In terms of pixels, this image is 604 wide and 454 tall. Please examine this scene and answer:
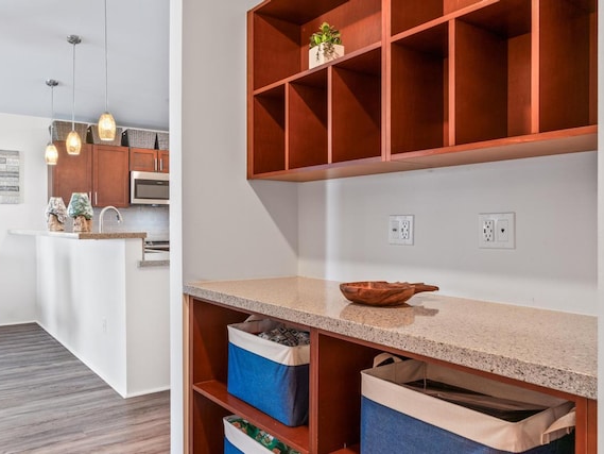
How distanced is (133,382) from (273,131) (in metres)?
2.14

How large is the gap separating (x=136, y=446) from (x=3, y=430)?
81 cm

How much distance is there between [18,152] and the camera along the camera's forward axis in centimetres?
571

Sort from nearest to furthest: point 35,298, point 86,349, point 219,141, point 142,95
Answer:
point 219,141 → point 86,349 → point 142,95 → point 35,298

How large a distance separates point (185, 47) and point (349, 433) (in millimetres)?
1428

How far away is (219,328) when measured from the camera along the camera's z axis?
6.19ft

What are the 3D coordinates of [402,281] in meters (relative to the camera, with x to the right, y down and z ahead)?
(0.35, 0.19, 1.70)

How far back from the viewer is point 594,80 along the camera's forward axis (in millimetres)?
1225

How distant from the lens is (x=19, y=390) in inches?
135

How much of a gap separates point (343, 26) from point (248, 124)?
0.52 m

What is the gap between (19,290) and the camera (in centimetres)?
580

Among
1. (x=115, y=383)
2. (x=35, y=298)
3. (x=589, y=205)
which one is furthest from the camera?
(x=35, y=298)

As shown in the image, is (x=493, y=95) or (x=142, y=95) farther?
(x=142, y=95)

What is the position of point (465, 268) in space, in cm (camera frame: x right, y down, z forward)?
(50, 13, 151)

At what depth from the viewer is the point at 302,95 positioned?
6.05ft

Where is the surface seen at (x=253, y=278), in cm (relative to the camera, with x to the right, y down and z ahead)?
(-20, 20, 201)

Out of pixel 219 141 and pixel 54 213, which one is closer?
pixel 219 141

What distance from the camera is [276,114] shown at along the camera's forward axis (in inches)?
80.6

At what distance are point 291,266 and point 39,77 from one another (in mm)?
3502

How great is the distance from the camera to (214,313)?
1.88 m

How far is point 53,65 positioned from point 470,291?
155 inches

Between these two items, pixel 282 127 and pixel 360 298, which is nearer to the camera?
pixel 360 298

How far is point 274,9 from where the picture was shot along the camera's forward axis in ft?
6.40
